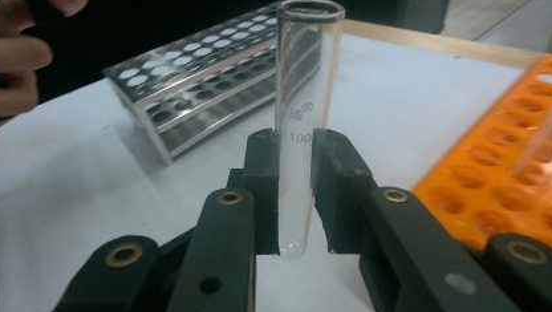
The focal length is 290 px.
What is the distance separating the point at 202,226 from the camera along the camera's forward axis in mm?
63

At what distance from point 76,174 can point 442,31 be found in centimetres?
233.7

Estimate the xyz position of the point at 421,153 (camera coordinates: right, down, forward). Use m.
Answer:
(0.124, -0.002, 0.247)

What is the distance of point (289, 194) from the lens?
93mm

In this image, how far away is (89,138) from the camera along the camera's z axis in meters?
0.338

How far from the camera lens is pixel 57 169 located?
0.303m

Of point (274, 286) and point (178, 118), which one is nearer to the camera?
point (274, 286)

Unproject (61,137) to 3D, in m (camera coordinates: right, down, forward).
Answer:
(-0.263, -0.023, 0.350)

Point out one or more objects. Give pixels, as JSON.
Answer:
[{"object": "uncapped glass test tube", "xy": [303, 97]}]

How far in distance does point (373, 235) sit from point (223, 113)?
0.247 meters

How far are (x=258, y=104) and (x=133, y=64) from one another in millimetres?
134

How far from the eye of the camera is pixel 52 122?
1.241 ft

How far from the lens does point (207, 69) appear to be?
262 mm

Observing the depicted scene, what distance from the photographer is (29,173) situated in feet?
1.000

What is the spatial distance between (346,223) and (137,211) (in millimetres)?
215

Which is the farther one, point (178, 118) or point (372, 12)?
point (372, 12)

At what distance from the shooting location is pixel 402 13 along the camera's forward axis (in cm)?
136.6

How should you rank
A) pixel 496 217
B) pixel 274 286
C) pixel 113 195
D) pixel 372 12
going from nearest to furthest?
pixel 496 217, pixel 274 286, pixel 113 195, pixel 372 12
